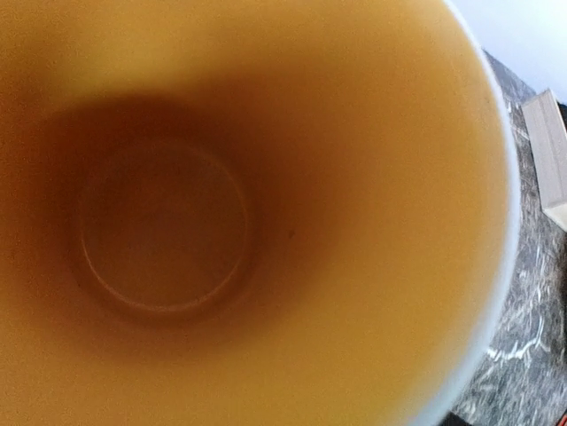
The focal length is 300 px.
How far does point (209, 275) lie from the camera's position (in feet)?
0.426

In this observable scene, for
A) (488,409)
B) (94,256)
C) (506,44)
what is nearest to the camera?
(94,256)

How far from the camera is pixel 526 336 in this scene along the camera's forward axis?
201mm

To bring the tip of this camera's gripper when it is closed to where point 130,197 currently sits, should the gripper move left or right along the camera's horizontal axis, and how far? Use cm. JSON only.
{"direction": "left", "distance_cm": 6.7}

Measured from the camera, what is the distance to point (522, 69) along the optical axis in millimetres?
366

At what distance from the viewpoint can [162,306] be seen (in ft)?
0.398

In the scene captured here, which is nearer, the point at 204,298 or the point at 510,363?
the point at 204,298

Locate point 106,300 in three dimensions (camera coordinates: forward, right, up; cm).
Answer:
(11.0, -7.0, -3.6)

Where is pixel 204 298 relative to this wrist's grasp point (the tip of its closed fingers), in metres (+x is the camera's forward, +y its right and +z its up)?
(0.034, -0.034, 0.017)

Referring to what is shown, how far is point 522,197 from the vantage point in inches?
9.55

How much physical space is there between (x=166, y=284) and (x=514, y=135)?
0.377 metres

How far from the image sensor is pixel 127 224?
0.403ft

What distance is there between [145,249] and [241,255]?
1.68 inches

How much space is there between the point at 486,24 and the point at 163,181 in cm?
46.5

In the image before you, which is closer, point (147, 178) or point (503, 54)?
point (147, 178)

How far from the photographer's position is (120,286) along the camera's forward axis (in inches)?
4.62

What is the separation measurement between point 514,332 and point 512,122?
24.1cm

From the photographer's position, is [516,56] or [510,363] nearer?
[510,363]

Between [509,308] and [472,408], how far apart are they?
0.297ft

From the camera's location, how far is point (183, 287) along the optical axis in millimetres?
126

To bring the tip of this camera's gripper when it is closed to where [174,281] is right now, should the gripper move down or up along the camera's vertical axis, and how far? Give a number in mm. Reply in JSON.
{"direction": "up", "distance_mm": 25}

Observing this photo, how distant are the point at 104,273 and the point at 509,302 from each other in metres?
0.290

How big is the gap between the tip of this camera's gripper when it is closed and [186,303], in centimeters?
5.4

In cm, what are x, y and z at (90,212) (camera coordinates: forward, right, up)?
(11.8, -8.2, 0.1)

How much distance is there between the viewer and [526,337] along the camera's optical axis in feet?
0.659

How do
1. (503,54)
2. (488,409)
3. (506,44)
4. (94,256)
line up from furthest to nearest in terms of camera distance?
(503,54) > (506,44) > (488,409) > (94,256)

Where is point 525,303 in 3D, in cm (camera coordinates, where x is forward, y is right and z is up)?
(20.8, 23.3, -8.3)
